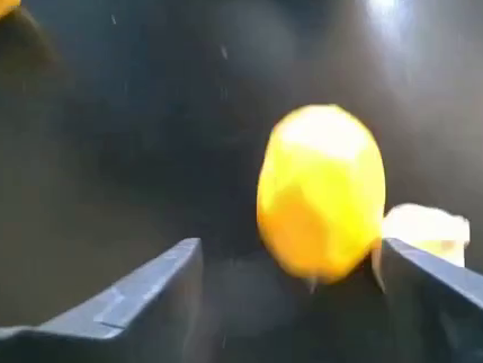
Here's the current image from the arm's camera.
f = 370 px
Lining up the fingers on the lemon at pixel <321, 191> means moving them 8 mm right and 16 mm up.
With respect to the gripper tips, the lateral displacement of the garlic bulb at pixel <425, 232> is 49 mm right.
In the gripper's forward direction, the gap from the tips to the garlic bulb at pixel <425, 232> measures 25 mm.
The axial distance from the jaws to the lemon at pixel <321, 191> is 11 mm.
